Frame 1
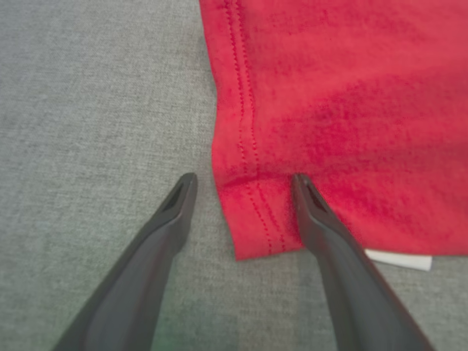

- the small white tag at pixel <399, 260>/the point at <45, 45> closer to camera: The small white tag at pixel <399, 260>.
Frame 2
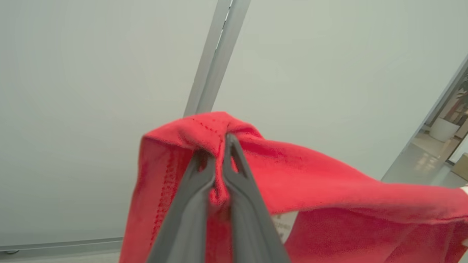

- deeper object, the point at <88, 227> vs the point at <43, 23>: The point at <88, 227>.
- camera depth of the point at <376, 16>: 674mm.
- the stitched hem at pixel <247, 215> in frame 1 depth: 93mm.
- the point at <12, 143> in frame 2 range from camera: 474mm.
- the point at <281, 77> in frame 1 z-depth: 104mm.
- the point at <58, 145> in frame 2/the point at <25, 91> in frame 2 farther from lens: The point at <58, 145> in frame 2.
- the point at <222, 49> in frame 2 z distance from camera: 536mm.
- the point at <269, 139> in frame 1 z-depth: 97mm.
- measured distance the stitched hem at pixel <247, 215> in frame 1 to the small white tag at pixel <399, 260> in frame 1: 62mm.
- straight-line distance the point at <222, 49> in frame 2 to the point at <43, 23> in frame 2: 336mm.
